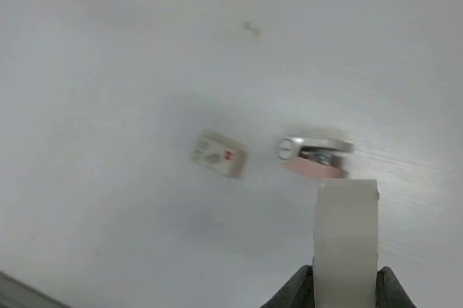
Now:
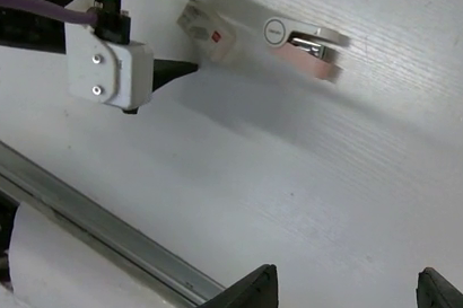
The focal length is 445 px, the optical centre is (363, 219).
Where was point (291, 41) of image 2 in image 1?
[301, 154]
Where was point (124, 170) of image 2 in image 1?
[153, 299]
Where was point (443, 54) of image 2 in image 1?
[440, 144]
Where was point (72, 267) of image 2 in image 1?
out of view
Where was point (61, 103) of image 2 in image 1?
[92, 244]
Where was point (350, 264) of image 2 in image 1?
out of view
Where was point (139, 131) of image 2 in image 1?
[166, 259]
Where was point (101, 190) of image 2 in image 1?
out of view
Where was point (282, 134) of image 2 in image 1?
[302, 240]
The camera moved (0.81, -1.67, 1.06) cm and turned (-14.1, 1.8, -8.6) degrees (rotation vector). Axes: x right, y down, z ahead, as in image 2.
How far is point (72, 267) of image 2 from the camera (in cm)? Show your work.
Match in image 1: out of view, so can't triangulate
Depth ≈ 56.4 cm
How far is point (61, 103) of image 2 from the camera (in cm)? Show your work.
Match in image 1: (92, 244)
Lens distortion: too large to triangulate
Depth ≈ 52.0 cm
